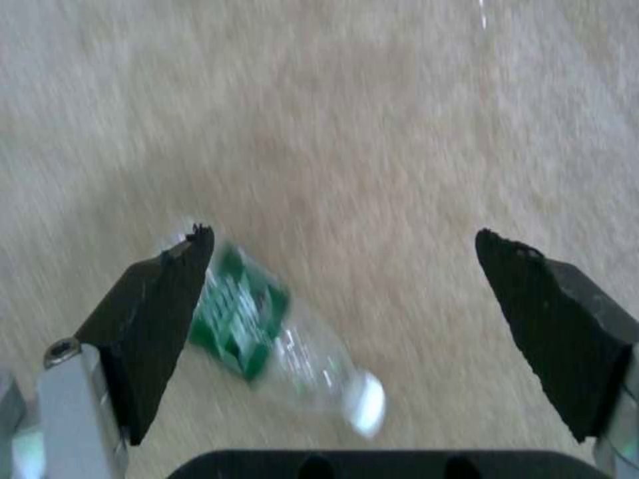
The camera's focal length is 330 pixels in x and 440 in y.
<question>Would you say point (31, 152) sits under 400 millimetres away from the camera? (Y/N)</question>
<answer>Y</answer>
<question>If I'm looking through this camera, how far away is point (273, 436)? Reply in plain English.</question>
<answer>About 219 millimetres.</answer>
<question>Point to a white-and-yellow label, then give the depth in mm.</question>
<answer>I don't see the white-and-yellow label anywhere in the frame.</answer>
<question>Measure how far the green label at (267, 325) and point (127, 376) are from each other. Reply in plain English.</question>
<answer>Straight line: 153 millimetres.</answer>
